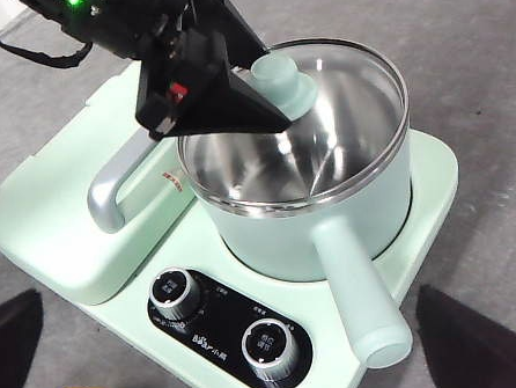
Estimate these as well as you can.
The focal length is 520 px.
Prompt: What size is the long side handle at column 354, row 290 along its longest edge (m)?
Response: 0.087 metres

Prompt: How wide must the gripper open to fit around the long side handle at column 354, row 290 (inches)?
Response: 1.2 inches

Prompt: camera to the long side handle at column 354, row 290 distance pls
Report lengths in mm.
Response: 287 millimetres

